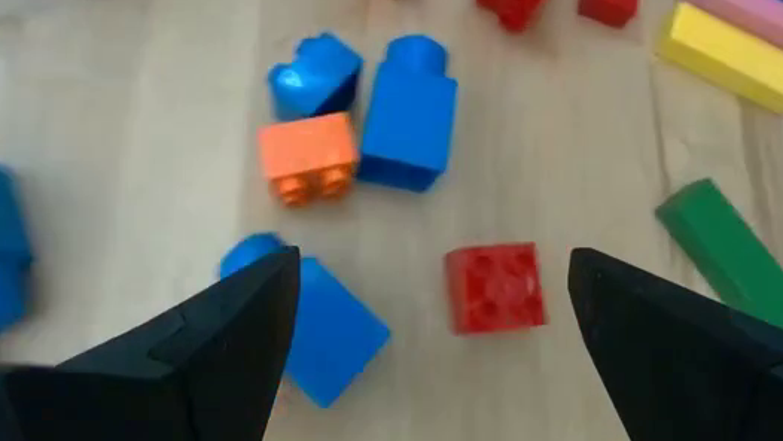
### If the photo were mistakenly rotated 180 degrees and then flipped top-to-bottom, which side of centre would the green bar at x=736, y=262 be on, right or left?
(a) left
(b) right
(a)

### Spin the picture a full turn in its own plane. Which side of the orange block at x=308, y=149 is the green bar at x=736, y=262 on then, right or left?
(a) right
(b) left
(a)

